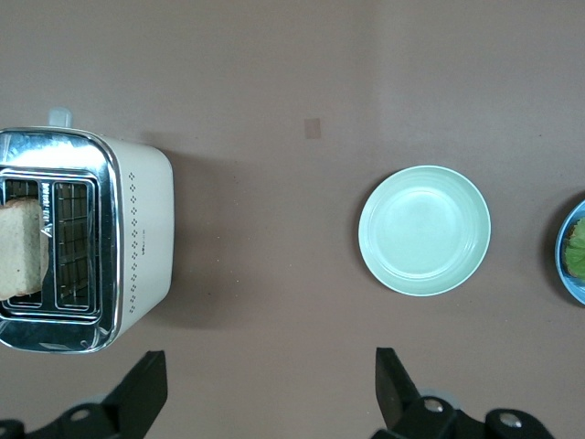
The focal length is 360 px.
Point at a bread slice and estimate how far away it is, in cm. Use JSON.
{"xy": [21, 249], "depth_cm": 37.4}
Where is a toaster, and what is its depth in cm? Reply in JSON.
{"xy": [137, 243], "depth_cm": 41.6}
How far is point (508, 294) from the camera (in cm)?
56.3
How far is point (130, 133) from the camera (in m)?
0.541
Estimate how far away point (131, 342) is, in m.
0.581
